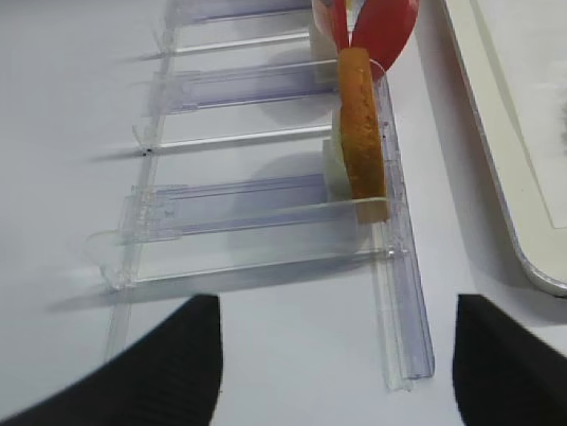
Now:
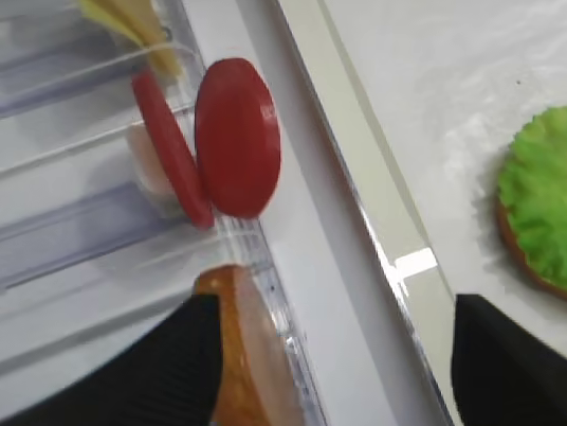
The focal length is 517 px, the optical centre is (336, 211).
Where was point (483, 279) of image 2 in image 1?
[561, 159]
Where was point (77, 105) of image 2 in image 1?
[276, 16]
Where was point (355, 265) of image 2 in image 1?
[454, 135]
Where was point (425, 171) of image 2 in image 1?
[527, 86]
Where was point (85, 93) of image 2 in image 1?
[283, 10]
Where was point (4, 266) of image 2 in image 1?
[201, 93]
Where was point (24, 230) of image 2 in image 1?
[220, 76]
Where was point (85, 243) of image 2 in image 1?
[258, 89]
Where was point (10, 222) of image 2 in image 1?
[212, 70]
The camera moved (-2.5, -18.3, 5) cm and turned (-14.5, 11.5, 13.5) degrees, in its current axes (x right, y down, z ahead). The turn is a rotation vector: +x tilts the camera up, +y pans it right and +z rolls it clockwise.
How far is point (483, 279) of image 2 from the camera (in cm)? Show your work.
In image 1: (561, 159)
Lens distortion: small
With the camera's turn undone = (561, 159) rotated by (14.5, -11.5, -13.5) degrees = (424, -12)
Shift in y = -12 − 279 = -291 px
Pixels from centre = -12 − 211 = -223 px
Depth = (focal length × move down − pixels from centre × move ahead) / shift = (517 × (-18.3) − (-223) × 5) / (-291) = (-9461.1 − (-1115)) / (-291) = -8346.1 / (-291) = 28.7 cm
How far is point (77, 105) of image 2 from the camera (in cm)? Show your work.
In image 1: (276, 16)
Lens distortion: small
With the camera's turn undone = (276, 16) rotated by (14.5, -11.5, -13.5) degrees = (78, -132)
Shift in y = -132 − 105 = -237 px
Pixels from centre = -132 − 211 = -343 px
Depth = (focal length × move down − pixels from centre × move ahead) / shift = (517 × (-18.3) − (-343) × 5) / (-237) = (-9461.1 − (-1715)) / (-237) = -7746.1 / (-237) = 32.7 cm
